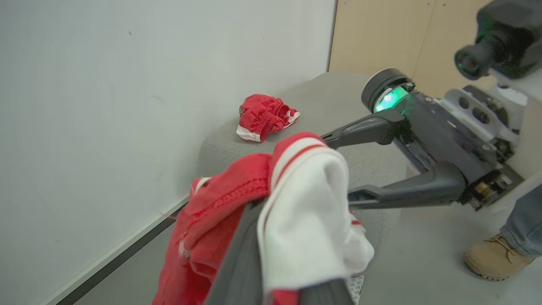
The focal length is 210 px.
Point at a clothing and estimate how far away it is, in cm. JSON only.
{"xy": [316, 250], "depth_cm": 6.5}
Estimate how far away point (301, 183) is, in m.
0.07
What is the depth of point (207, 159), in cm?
60.9
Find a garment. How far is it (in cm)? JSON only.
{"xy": [266, 115], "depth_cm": 54.0}
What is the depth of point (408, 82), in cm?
17.7
